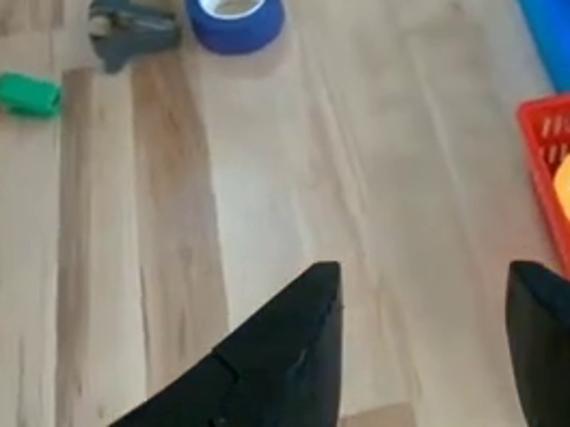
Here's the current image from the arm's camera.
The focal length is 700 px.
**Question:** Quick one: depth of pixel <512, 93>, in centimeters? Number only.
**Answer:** 42.0

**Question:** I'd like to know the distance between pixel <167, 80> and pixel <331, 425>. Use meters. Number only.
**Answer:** 0.387

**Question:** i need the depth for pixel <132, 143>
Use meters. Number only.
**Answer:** 0.434

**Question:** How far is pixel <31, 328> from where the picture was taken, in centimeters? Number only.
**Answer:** 38.5

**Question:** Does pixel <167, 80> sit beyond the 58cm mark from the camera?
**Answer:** nope

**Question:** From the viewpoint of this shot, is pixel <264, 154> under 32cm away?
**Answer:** nope

